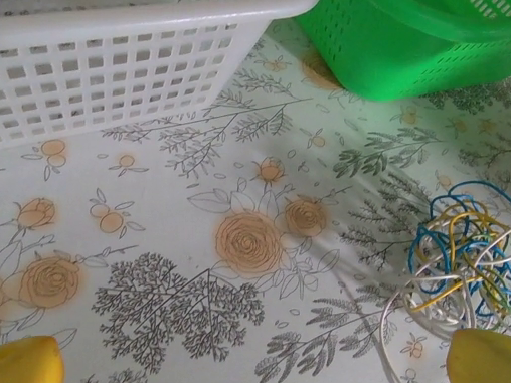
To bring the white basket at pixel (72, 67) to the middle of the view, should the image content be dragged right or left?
Right

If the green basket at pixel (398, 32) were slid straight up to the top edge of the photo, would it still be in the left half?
No

